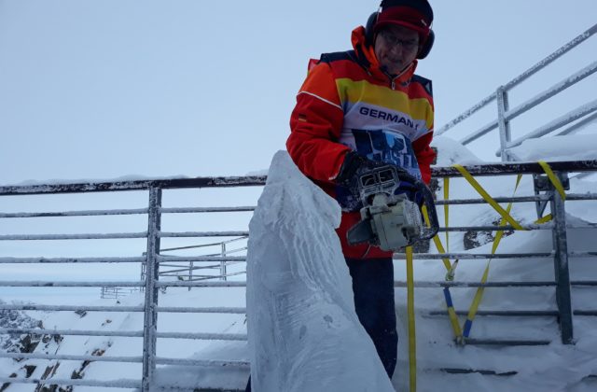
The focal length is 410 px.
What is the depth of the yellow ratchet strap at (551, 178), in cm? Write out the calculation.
Edge pixels: (540, 161), (565, 200)
Real span ≈ 25.5 cm
Span in the image = sqrt((565 - 540)^2 + (200 - 161)^2) = 46 px
Distance = focal length * real span / span in the image = 410 * 25.5 / 46 = 227.3 cm
